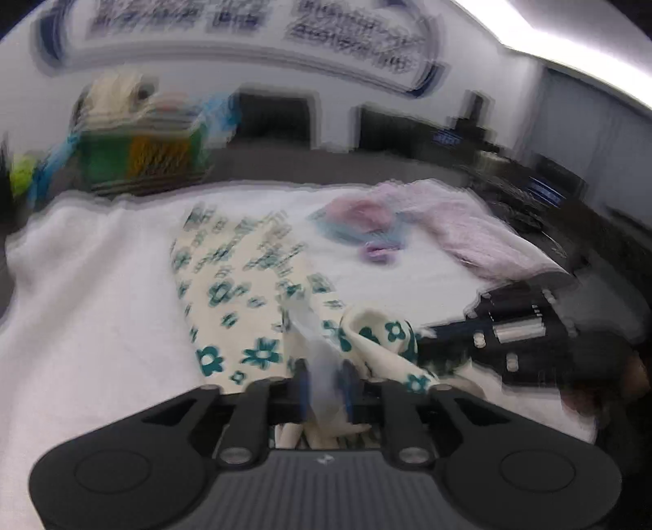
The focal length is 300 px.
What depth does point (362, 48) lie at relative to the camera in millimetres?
2187

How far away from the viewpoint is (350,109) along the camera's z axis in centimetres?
262.7

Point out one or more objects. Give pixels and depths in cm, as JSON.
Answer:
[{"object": "white cloth", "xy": [90, 285], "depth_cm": 26.6}]

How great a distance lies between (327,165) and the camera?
0.881 meters

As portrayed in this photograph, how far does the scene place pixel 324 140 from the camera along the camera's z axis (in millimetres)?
2752

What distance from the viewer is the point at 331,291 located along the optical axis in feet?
1.176

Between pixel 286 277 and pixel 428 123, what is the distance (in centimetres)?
347.2

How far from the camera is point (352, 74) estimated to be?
92.86 inches

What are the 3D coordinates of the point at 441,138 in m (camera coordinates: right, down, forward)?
(1.179, -1.604, 2.651)

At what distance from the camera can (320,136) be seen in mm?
2706

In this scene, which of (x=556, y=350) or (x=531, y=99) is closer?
(x=556, y=350)

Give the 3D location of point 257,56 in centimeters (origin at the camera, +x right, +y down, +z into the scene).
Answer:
(-56.5, -196.7, 188.9)

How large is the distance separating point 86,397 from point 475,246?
637 mm

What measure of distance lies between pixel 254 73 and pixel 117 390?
104.64 inches

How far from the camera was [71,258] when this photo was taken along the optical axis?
0.862 feet

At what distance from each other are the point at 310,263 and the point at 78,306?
0.933 feet

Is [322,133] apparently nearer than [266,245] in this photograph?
No
